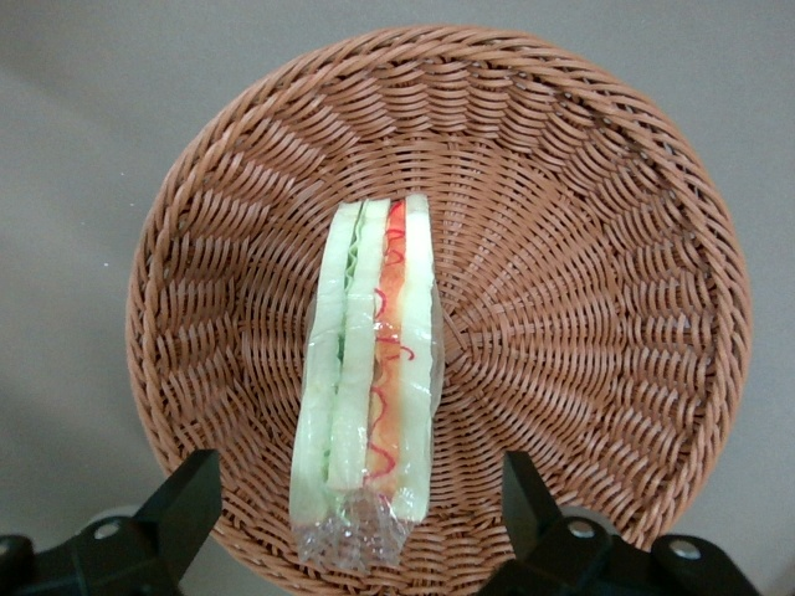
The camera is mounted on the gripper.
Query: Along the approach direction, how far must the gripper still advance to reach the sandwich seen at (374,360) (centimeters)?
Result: Approx. 2.6 centimeters
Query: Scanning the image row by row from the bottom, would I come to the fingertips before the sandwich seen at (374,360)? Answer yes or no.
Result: Yes
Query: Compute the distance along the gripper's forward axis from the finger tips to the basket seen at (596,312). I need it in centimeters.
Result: Approx. 10.2 centimeters
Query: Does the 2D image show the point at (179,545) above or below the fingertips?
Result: Below
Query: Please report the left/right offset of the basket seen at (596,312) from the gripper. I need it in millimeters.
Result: 119 millimeters to the right
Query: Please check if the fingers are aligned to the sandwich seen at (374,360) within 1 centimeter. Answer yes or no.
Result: No
